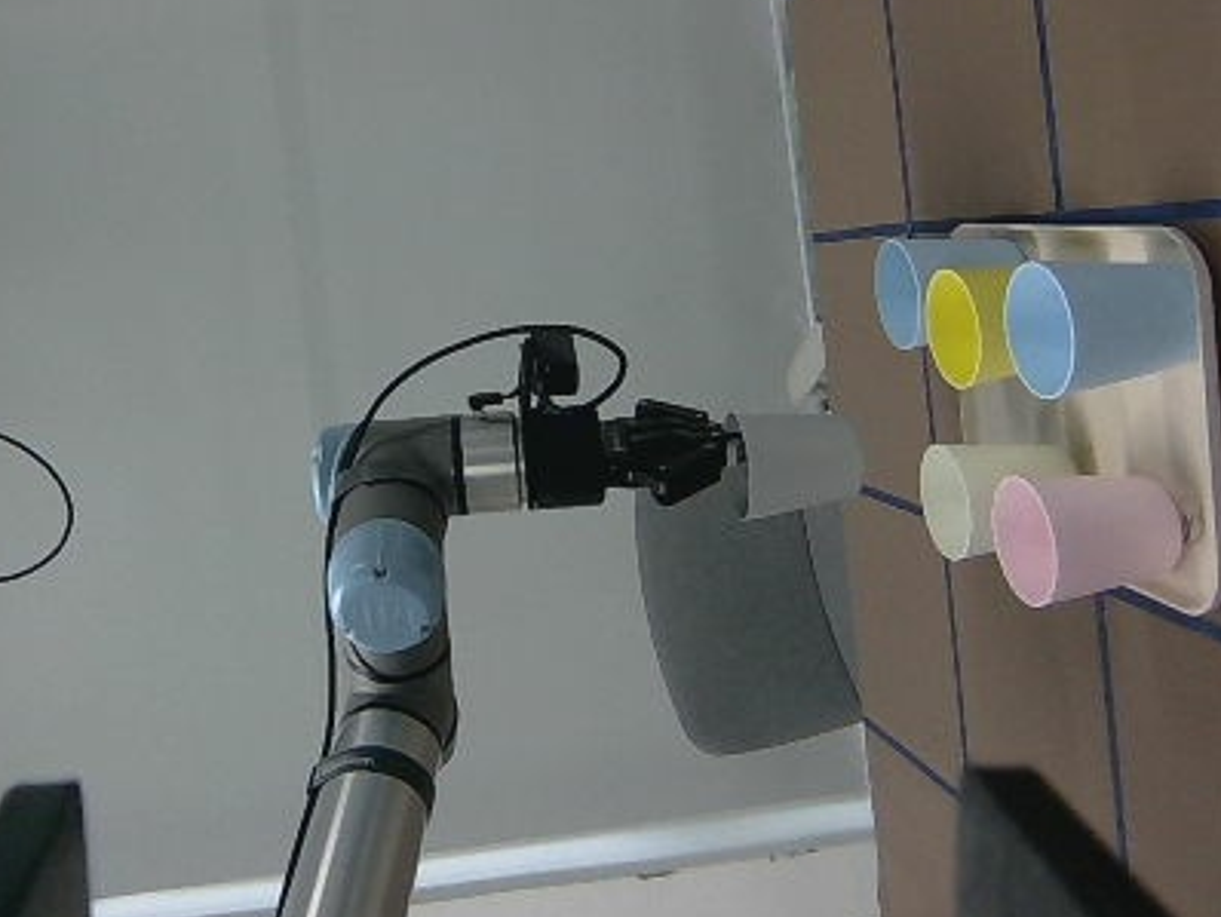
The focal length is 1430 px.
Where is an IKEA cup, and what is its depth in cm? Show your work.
Position in the image: (1072, 538)
Opposite edges: (1089, 476), (1089, 593)
Span in pixels = 593 - 476 = 117 px
Physical span: about 6.6 cm
Distance = focal length * physical span / span in pixels = 1430 * 6.6 / 117 = 80.7 cm
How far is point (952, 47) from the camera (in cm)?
104.6
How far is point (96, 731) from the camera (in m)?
2.534
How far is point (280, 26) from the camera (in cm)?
253.9
